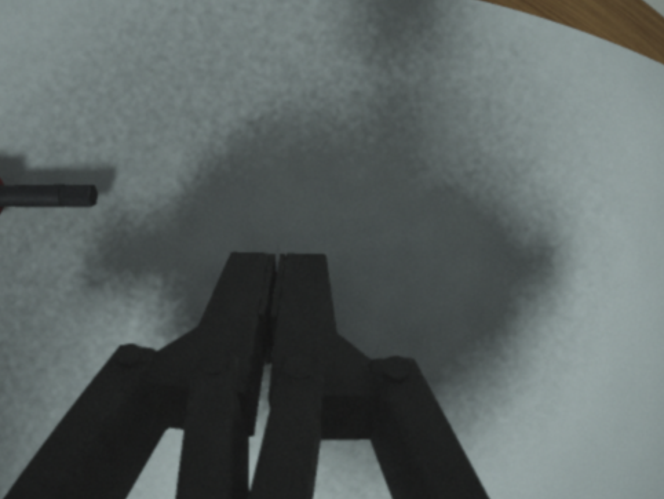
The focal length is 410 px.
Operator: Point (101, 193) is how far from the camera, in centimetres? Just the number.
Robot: 10.4
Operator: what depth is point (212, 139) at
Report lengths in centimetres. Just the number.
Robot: 11.0
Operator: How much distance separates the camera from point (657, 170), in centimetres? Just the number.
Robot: 12.3
